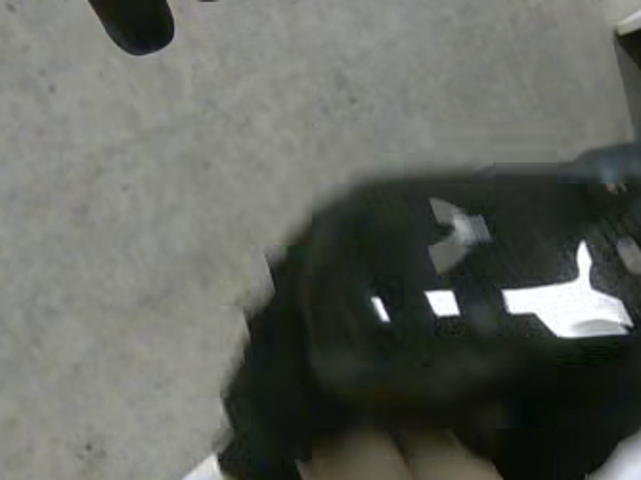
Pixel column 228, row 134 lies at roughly 83 cm from the camera.
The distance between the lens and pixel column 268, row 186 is 86 cm.
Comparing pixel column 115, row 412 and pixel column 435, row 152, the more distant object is pixel column 435, row 152.
